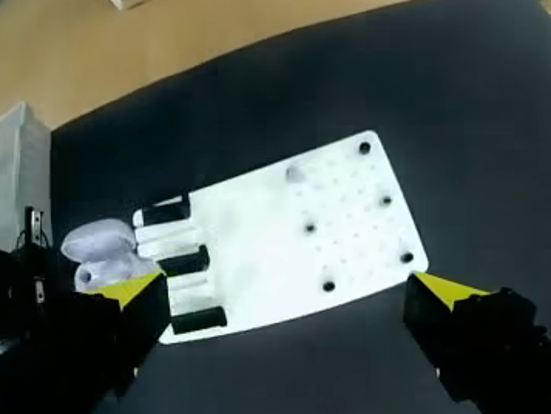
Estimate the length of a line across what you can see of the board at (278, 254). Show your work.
Physical size ≈ 16.0 cm
Opposite edges: (250, 172), (300, 317)
Apparent size = √((300 − 250)² + (317 − 172)²) = 153 px
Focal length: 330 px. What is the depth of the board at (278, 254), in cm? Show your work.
Depth = focal length × physical size ÷ apparent size = 330 × 16.0 ÷ 153 = 34.5 cm
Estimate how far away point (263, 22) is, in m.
1.417
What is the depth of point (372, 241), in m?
0.311
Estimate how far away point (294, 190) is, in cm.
33.9
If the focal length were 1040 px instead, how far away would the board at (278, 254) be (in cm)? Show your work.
Depth = focal length × physical size ÷ apparent size = 1040 × 16.0 ÷ 153 = 108.8 cm
